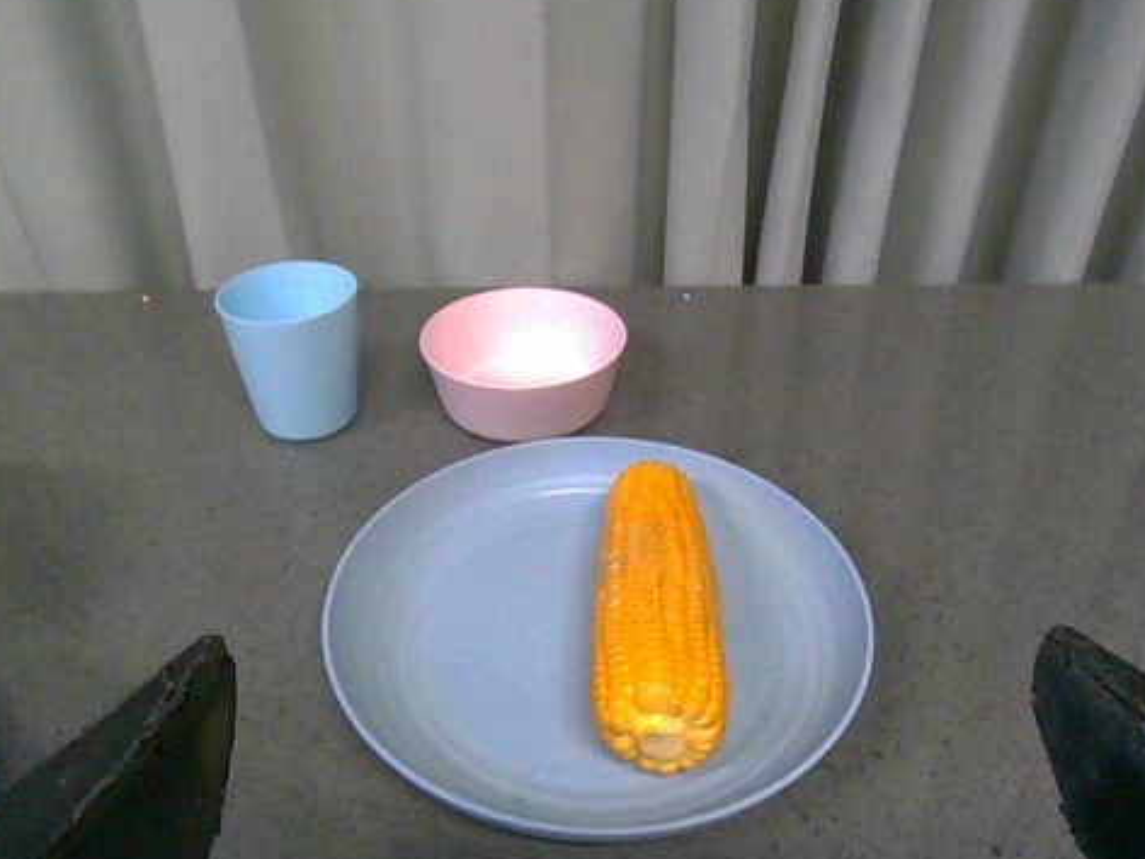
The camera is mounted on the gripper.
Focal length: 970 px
Which way must the corn at (661,670) move to reach the plate at (462,593), left or right? left
what's the camera-frame offset from the plate at (462,593) to the cup at (304,333) (left/right, up/down, forward/back)? Report lengths in meters. left: 0.088, up: 0.124 and forward: 0.069
Is the cup at (304,333) narrow enough to fit between fingers with a 0.1 metres opening? yes
Estimate the width of the corn at (661,670): is it above 0.1 metres? no
Starting from the cup at (304,333), which way in the image do you go to reach the corn at (661,670): up or down? down
